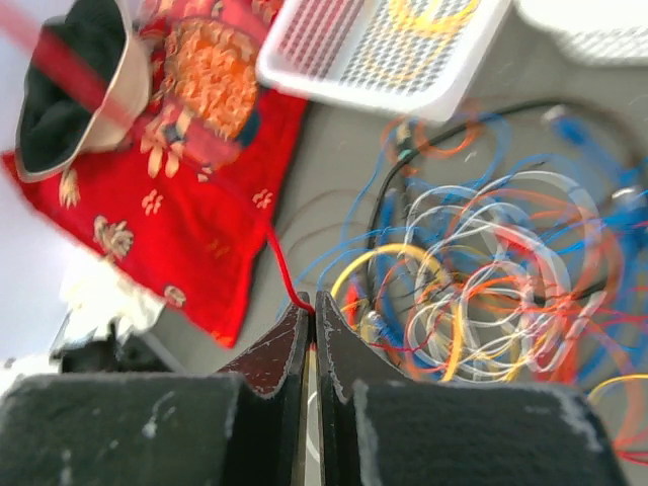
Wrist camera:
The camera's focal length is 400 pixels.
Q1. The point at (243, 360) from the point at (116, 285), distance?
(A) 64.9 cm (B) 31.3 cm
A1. (A) 64.9 cm

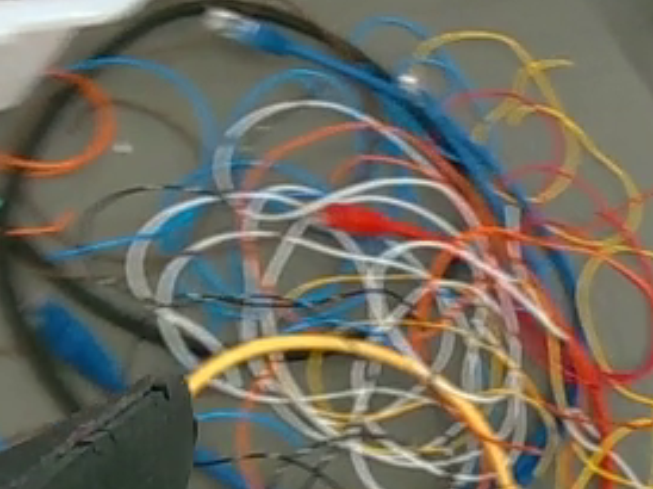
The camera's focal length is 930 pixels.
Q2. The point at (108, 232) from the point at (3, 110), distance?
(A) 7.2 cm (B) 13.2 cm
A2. (A) 7.2 cm

